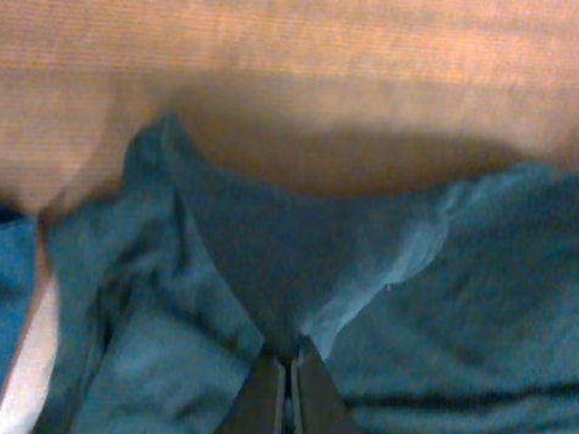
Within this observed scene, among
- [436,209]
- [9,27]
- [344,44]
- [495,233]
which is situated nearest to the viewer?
[9,27]

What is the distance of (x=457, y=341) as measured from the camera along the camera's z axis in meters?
0.291

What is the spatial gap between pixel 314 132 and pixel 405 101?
6.5 cm

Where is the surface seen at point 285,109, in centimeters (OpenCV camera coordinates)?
(-0.2, -6.4, 23.4)

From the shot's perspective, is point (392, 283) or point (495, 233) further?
point (495, 233)

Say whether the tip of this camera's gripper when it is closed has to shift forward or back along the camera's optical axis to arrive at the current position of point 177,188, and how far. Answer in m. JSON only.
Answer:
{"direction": "forward", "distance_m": 0.121}

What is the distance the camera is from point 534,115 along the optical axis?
278 millimetres

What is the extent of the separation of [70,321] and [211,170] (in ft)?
0.385

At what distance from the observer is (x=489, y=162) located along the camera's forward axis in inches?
10.86

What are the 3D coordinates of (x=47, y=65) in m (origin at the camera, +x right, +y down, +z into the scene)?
(-0.124, -0.077, 0.200)

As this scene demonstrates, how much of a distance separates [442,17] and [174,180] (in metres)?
0.196

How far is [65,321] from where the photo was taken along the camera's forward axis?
0.729ft

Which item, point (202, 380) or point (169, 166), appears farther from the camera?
point (202, 380)

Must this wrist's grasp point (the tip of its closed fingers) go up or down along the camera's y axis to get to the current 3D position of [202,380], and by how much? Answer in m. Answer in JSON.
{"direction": "down", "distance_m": 0.068}

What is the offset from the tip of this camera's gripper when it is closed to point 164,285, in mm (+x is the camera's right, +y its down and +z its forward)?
(-73, 6, 134)

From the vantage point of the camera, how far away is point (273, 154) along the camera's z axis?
237 millimetres

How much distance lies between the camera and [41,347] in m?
0.224

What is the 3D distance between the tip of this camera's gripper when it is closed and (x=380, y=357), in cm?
20.2

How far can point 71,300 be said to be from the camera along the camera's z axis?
0.220m

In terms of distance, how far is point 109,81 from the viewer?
0.208m

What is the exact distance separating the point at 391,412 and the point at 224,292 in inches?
6.26

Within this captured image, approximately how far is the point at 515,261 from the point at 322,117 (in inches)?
7.29

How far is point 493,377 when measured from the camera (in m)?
0.304

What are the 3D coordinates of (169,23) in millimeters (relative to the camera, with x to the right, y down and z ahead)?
(-64, -104, 210)

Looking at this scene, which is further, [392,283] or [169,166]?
[392,283]

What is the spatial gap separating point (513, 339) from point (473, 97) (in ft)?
0.615

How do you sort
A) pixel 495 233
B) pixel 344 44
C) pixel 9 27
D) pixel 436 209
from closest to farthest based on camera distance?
pixel 9 27, pixel 344 44, pixel 436 209, pixel 495 233
